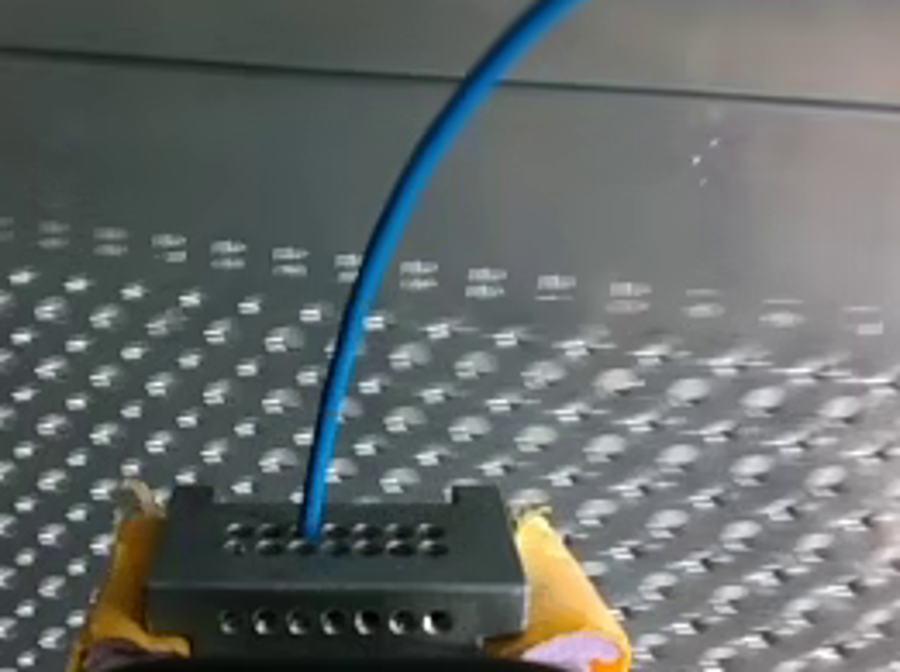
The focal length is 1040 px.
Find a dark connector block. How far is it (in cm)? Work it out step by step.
Position in the image: (401, 587)
Edge pixels: (153, 572), (522, 572)
Size in pixels = 522 - 153 = 369 px
Actual size ≈ 4.0 cm
Depth = focal length × actual size / size in pixels = 1040 × 4.0 / 369 = 11.3 cm
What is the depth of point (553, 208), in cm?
29.3
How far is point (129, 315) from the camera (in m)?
0.336
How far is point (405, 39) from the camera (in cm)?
29.3
